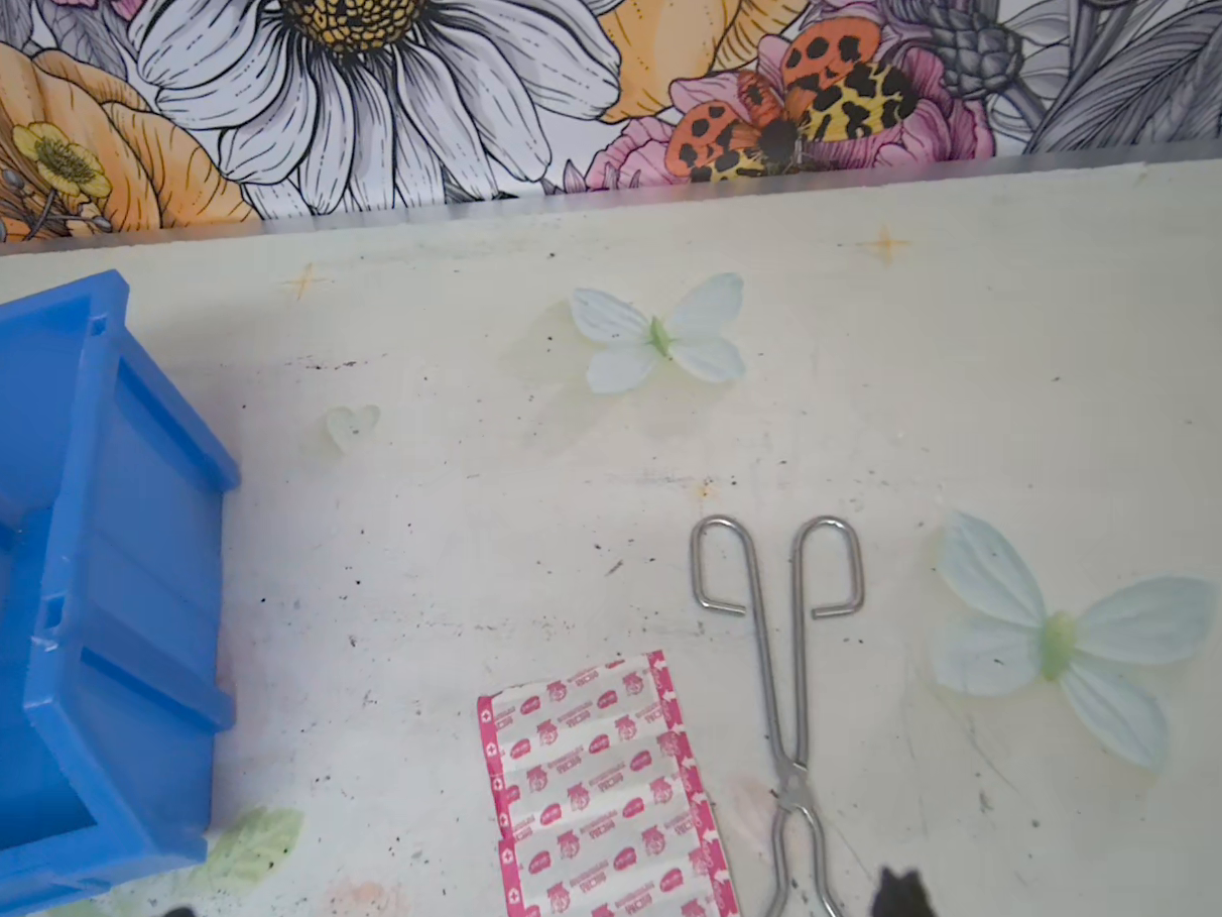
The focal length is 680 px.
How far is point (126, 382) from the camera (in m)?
0.32
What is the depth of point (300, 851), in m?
0.29
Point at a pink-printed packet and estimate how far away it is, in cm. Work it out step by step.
Location: (622, 907)
Opposite edges: (499, 855), (709, 804)
Size in pixels = sqrt((709 - 499)**2 + (855 - 804)**2) = 216 px
True size ~ 8.7 cm
Distance = focal length * true size / size in pixels = 680 * 8.7 / 216 = 27.4 cm
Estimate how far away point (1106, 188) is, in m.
0.40
